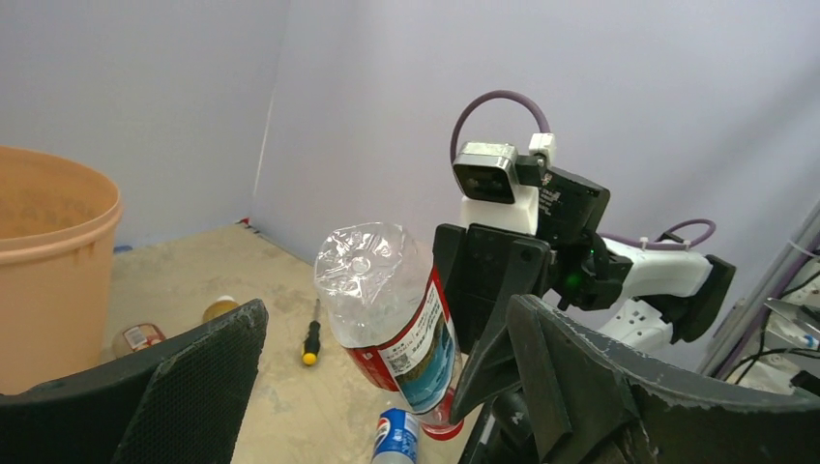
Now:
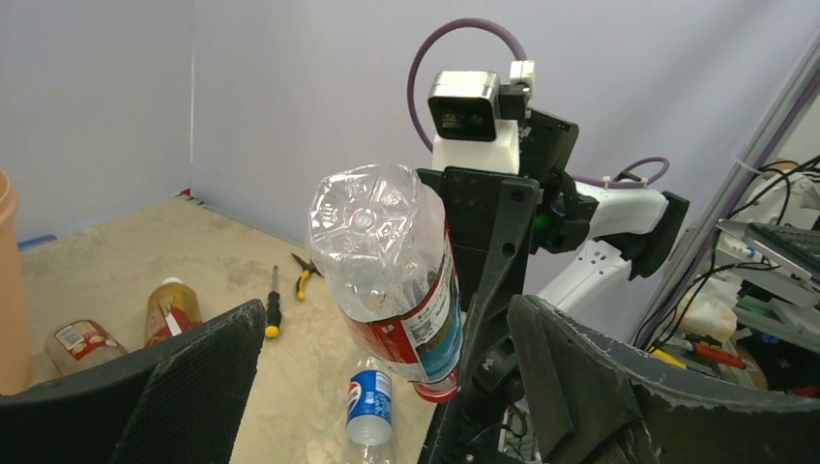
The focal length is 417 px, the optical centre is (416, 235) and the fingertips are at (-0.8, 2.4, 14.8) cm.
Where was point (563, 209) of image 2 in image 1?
[593, 268]
